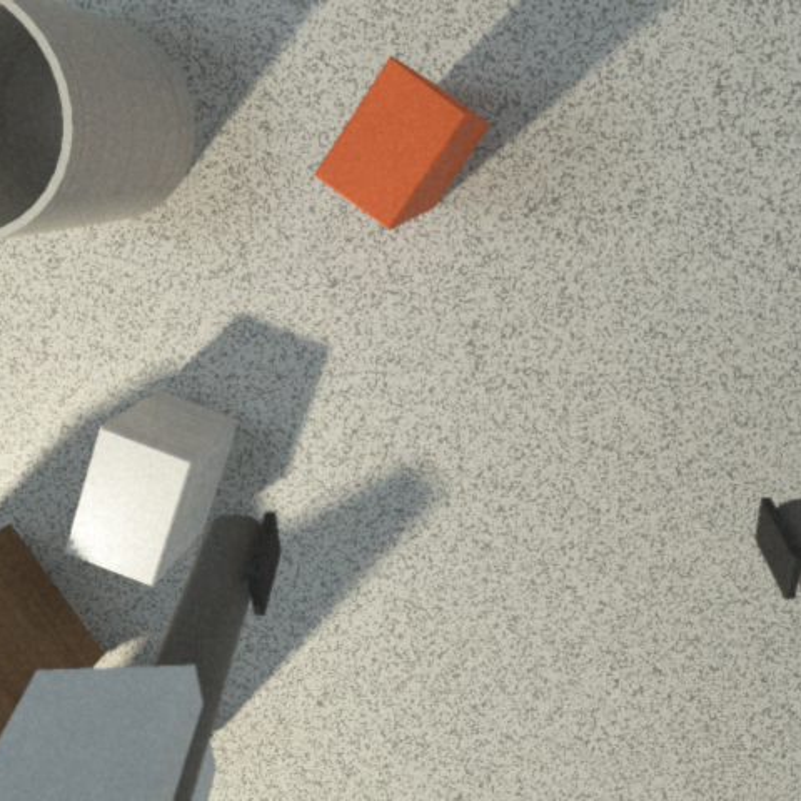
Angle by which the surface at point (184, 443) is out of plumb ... 0 degrees
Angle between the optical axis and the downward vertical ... 17 degrees
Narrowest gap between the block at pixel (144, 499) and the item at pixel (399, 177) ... 0.139 m
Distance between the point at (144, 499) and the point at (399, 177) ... 0.193 m
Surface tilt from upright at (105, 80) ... 0 degrees
